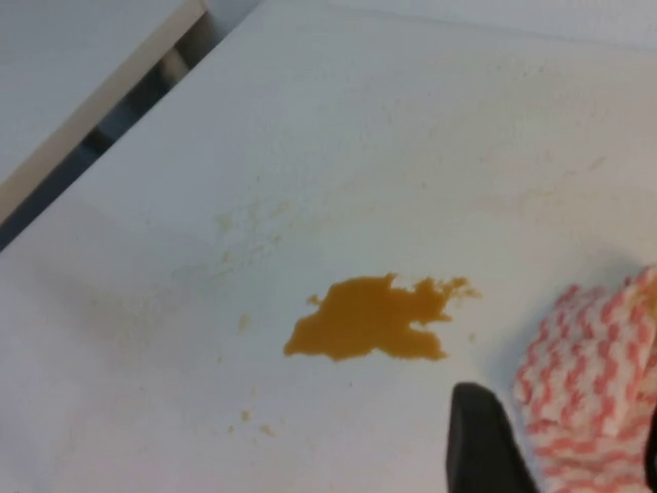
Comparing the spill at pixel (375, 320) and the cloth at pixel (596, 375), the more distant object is the spill.
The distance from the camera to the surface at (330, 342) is 41.6 cm.
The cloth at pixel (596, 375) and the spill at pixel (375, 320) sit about 14.0 cm from each other.
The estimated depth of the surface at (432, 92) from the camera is 53.2 cm.
